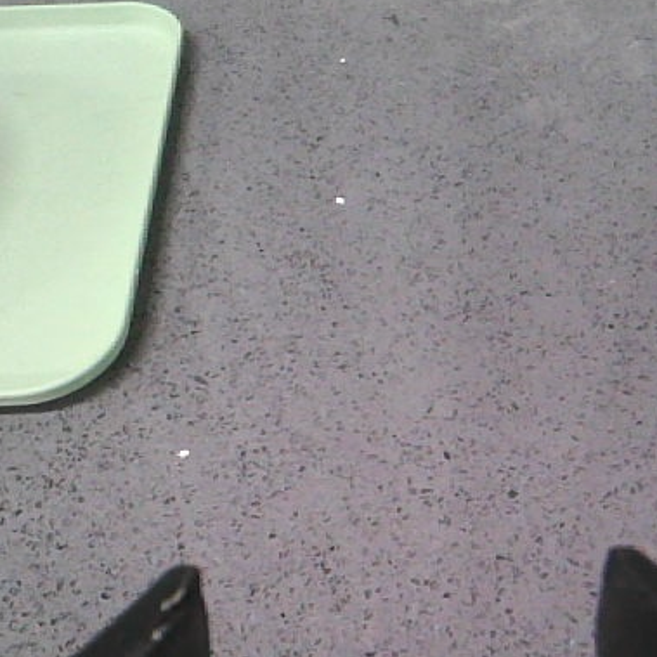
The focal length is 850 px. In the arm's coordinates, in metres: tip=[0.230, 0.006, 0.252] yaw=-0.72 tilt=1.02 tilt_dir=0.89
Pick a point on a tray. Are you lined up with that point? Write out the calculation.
Tray: at (4, 165)
Going straight down, the gripper lands: below the picture
Offset right in the picture ≈ -0.197 m
Offset up in the picture ≈ 0.284 m
Picture right, in the arm's axes = (cos(yaw), sin(yaw)) = (cos(-0.72), sin(-0.72)) = (0.752, -0.659)
Picture up, in the arm's axes = (-sin(yaw), cos(yaw)) = (0.659, 0.752)
Move = offset right * picture right + offset up * picture up = -0.197 * (0.752, -0.659) + 0.284 * (0.659, 0.752) = (0.039, 0.343) m
New position = tip + move = (0.230, 0.006) + (0.039, 0.343) = (0.269, 0.349) m
Distance to move = sqrt(0.039^2 + 0.343^2) = 0.345 m
Lined up (within 0.02 m)? 0.345 >= 0.02, so no
